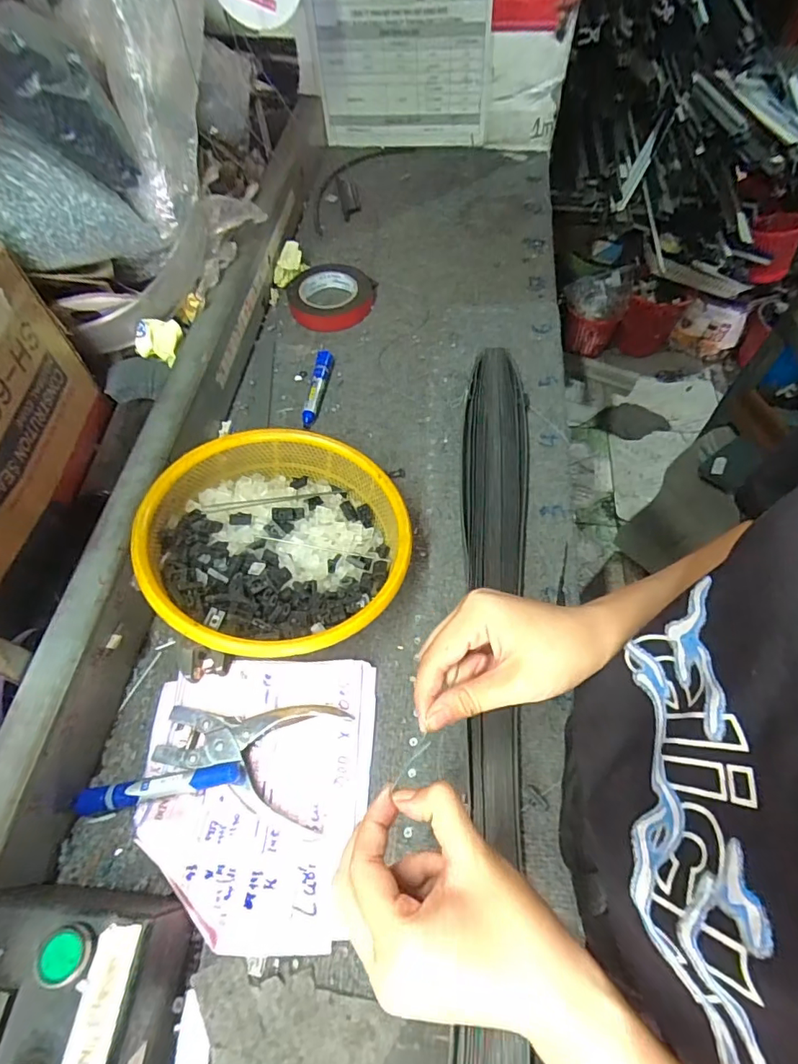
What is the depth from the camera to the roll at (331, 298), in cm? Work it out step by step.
Opposite edges: (286, 296), (376, 296)
Real size parallel to the image plane ~ 12.8 cm
Apparent size = 376 - 286 = 90 px
Focal length ~ 500 px
Distance = focal length * real size / apparent size = 500 * 12.8 / 90 = 71.1 cm
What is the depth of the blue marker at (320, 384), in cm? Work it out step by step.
Opposite edges: (327, 350), (308, 429)
Real size parallel to the image plane ~ 10.3 cm
Apparent size = sqrt((327 - 308)**2 + (429 - 350)**2) = 81 px
Distance = focal length * real size / apparent size = 500 * 10.3 / 81 = 63.6 cm
